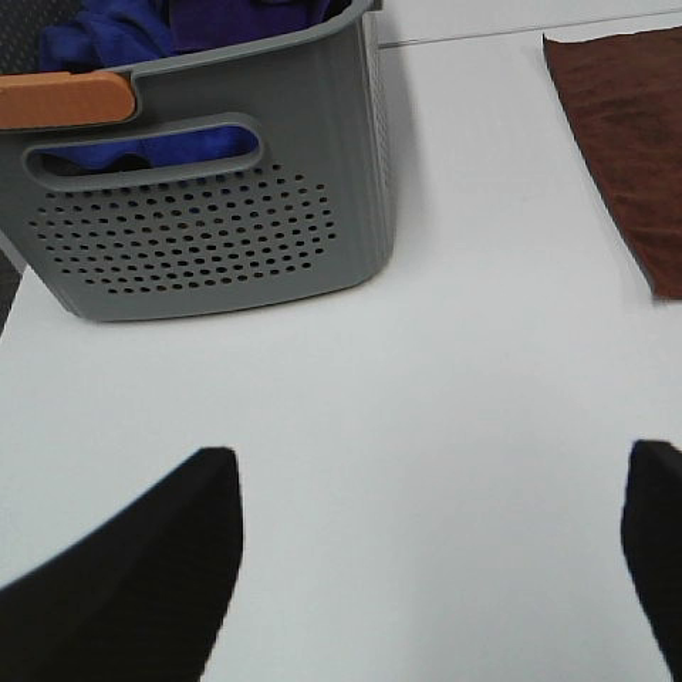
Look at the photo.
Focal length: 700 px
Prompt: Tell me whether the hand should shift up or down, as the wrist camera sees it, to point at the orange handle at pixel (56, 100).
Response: up

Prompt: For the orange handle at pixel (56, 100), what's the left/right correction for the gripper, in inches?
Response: left 6.6 inches

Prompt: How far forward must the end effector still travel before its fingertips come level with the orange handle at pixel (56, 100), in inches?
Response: 9.3 inches

